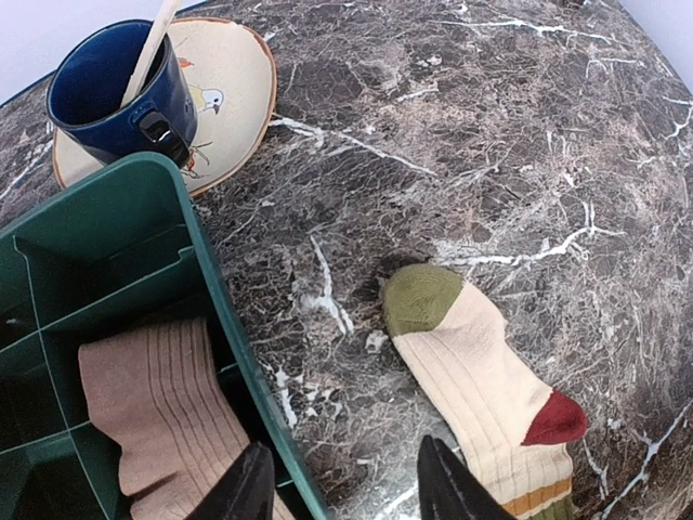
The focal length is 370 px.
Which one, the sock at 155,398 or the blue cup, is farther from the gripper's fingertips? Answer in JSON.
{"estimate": "blue cup"}
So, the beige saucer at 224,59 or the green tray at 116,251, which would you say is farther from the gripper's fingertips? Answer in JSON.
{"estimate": "beige saucer"}
